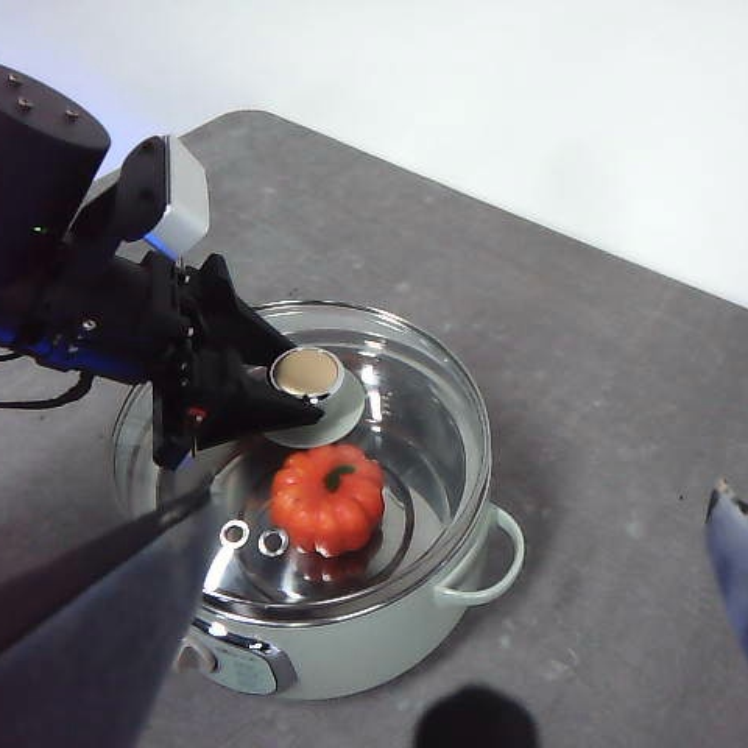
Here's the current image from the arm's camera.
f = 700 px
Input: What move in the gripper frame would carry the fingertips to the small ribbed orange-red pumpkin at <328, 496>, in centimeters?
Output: left by 9.2, down by 18.0, forward by 30.1
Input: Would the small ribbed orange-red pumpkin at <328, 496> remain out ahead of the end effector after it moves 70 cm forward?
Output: no
